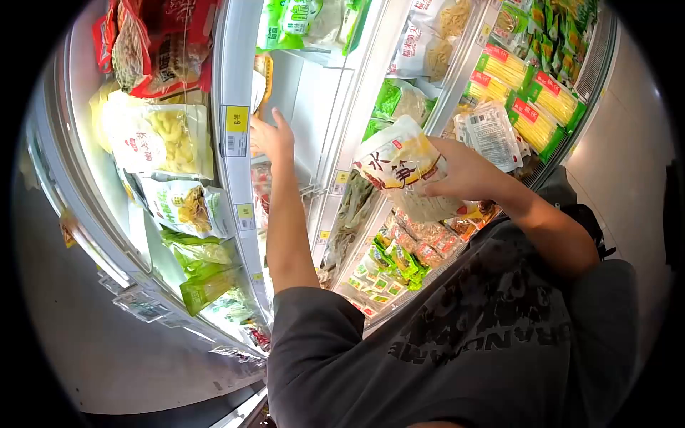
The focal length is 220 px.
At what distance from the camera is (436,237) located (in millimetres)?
974

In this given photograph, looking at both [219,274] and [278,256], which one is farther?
[219,274]

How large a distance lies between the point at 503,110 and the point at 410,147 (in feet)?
1.56

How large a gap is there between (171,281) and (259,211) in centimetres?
45.5

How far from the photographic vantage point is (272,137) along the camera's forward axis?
429 millimetres

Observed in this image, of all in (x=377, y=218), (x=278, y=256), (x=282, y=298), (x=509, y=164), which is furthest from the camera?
(x=377, y=218)

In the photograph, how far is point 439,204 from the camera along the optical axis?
0.33 m

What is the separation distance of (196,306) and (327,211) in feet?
1.53

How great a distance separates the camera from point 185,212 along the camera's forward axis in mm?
325

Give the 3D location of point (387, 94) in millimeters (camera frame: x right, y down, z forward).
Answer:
(118, -353, 564)

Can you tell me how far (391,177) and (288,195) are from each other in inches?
7.99

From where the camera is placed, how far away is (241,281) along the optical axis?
0.61 meters

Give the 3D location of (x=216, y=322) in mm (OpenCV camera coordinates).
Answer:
(-608, 503, 798)

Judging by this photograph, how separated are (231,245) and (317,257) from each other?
41.2cm

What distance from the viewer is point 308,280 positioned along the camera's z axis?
14.83 inches

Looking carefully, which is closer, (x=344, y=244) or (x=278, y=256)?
(x=278, y=256)

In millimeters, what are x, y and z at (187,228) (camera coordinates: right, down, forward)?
(-344, 31, 378)

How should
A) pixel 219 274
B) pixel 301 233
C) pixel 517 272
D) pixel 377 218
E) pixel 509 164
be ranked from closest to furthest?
pixel 517 272, pixel 301 233, pixel 219 274, pixel 509 164, pixel 377 218

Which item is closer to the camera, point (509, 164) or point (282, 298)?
point (282, 298)

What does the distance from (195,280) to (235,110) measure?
41.1 cm

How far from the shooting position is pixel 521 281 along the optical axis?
0.21 metres

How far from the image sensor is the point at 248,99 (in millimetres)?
215

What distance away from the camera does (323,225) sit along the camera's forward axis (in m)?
0.67
